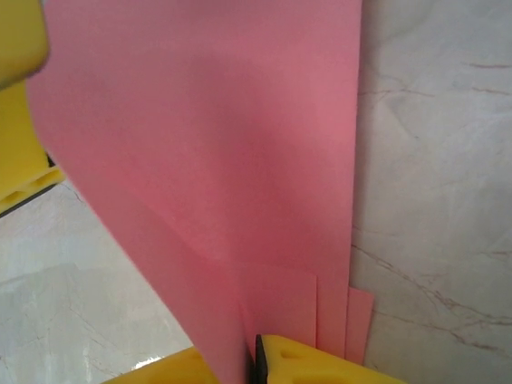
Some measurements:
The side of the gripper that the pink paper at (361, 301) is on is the right.
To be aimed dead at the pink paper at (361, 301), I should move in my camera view up.
